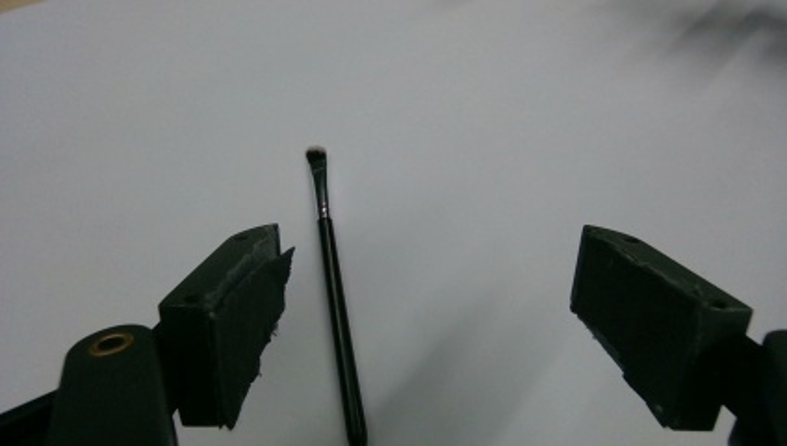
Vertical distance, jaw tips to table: 2.9 inches
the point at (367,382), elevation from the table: 0.0 inches
